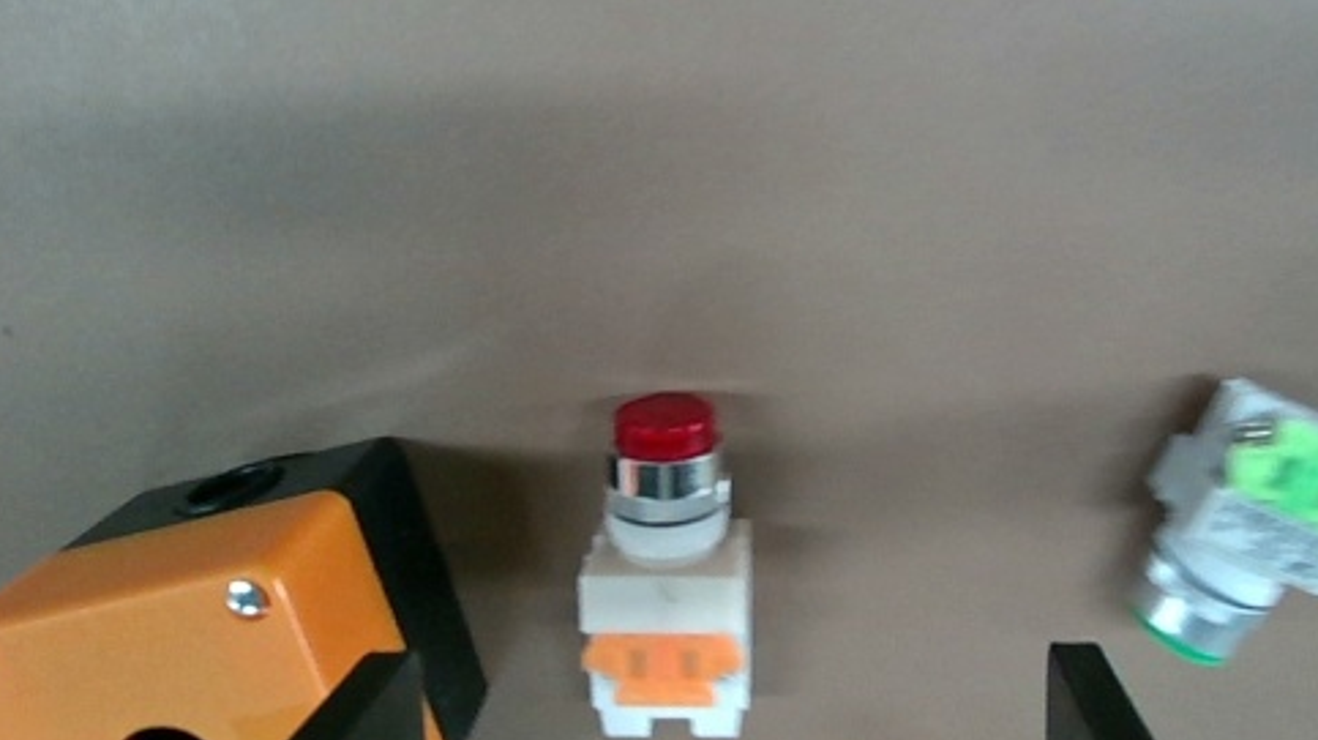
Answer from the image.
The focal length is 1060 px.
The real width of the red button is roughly 1 inch.
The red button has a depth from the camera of 9 inches.
